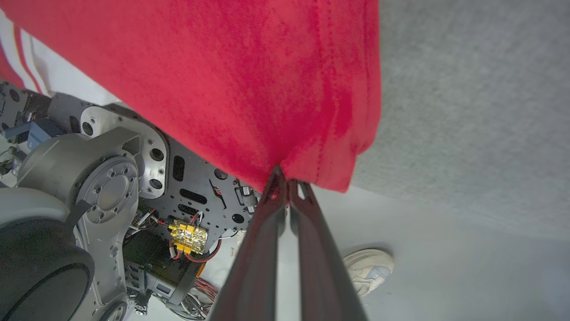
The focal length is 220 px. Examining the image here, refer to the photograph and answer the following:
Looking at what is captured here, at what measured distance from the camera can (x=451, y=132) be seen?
11.3 centimetres

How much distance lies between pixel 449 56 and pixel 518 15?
2.7 cm

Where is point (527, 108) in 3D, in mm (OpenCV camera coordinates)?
(116, -24, 98)

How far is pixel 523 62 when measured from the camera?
0.090 meters

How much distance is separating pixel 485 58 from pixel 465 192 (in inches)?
3.04

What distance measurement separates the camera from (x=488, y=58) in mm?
93

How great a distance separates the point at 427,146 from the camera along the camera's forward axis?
12.1cm

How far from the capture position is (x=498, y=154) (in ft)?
0.369

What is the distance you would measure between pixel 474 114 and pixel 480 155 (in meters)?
0.026

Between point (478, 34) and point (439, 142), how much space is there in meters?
0.053

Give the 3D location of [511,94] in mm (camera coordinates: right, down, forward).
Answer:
(107, -30, 97)

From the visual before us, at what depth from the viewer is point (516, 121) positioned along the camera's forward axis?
4.03 inches

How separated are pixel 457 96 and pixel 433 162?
0.126ft

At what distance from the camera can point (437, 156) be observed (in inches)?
4.80

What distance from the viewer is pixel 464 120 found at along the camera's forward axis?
10.8 cm

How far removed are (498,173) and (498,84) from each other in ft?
0.171

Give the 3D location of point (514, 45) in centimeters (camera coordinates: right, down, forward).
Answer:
(9.8, -4.8, 8.7)

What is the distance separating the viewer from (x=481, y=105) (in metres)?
0.103
